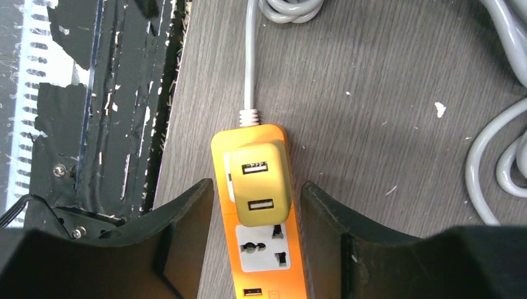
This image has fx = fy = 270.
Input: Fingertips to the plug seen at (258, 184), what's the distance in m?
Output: Around 0.021 meters
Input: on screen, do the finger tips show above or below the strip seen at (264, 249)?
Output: Above
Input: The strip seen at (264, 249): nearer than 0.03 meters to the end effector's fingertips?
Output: No
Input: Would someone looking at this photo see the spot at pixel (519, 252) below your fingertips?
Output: Yes
